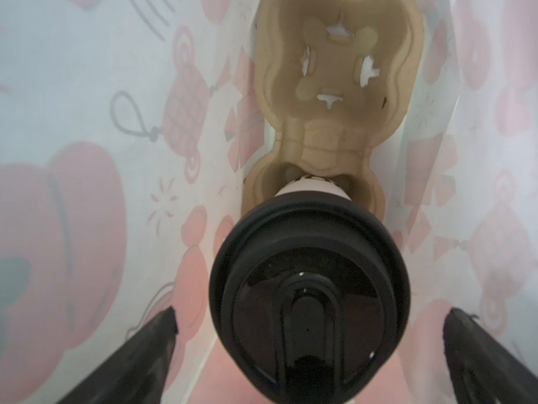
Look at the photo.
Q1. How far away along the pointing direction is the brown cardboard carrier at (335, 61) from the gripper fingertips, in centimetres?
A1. 15.9 centimetres

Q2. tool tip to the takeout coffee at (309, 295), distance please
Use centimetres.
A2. 1.5 centimetres

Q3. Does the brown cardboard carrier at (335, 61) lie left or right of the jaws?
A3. right

